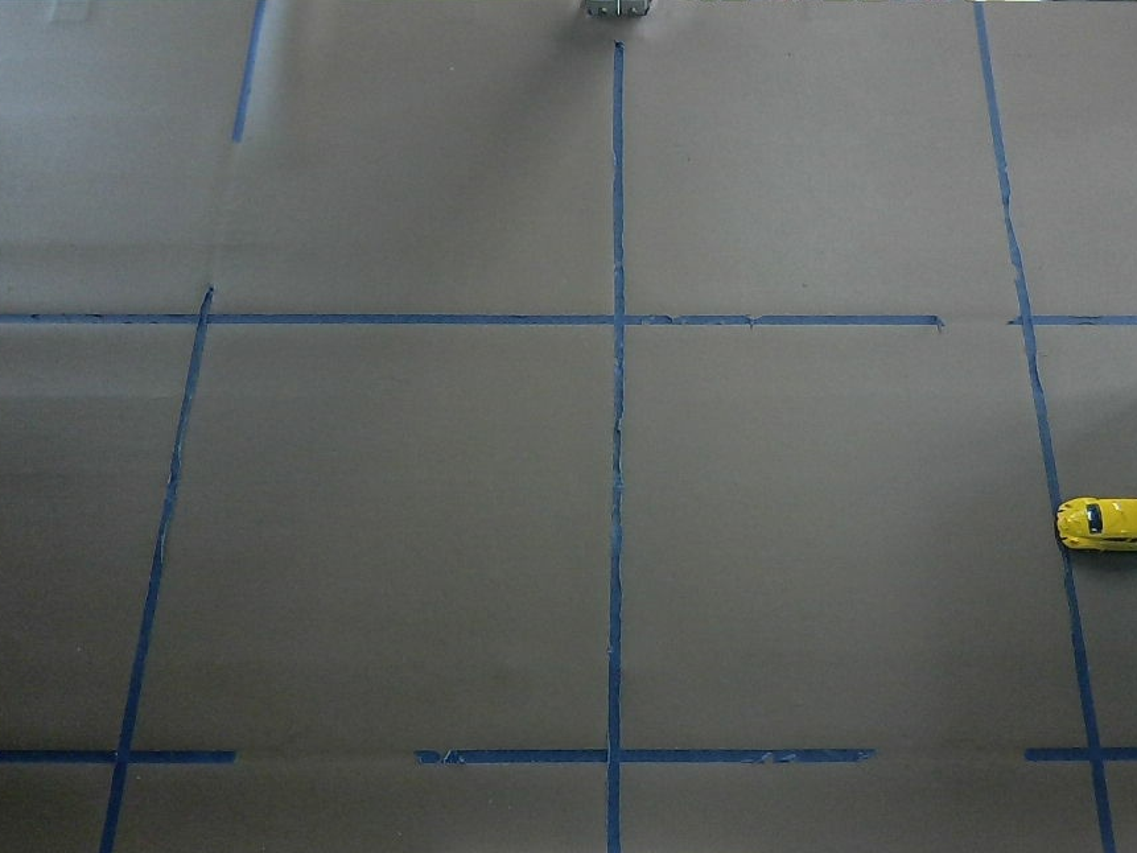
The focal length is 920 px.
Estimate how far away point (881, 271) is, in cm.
92.7
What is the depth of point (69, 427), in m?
0.857
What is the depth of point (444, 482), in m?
0.841
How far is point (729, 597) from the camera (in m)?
0.800
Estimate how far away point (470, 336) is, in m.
0.892
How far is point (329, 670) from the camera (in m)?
0.783
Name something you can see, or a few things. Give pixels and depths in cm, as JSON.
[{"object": "yellow beetle toy car", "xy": [1105, 524], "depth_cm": 79.1}]
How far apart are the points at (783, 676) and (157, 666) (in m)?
0.531
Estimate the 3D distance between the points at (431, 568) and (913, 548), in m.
0.426
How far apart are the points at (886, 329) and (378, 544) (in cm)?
51.8
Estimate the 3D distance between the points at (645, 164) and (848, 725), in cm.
58.4
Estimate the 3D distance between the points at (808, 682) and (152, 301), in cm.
71.4
